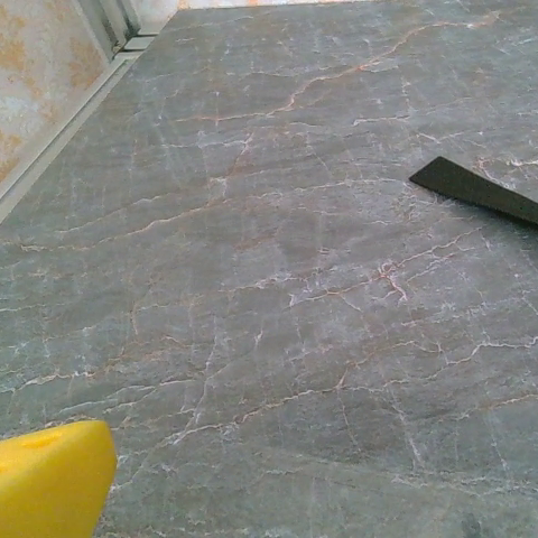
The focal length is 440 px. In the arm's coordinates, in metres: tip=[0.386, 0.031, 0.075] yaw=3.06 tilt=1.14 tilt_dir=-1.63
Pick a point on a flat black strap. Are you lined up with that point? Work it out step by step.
Flat black strap: at (531, 207)
Spot straight below the gripper: (346, 501)
Gap right in the image ≈ 0.094 m
Gap up in the image ≈ 0.124 m
Image right, in the arm's axes = (cos(yaw), sin(yaw)) = (cos(3.06), sin(3.06)) = (-0.997, 0.082)
Image up, in the arm's axes = (-sin(yaw), cos(yaw)) = (-0.082, -0.997)
Move = gap right * image right + gap up * image up = 0.094 * (-0.997, 0.082) + 0.124 * (-0.082, -0.997) = (-0.104, -0.116) m
Goal = tip + move = (0.386, 0.031) + (-0.104, -0.116) = (0.282, -0.085) m
Length of the move = sqrt((-0.104)^2 + (-0.116)^2) = 0.156 m
Lined up (within 0.02 m)? 0.156 >= 0.02, so no
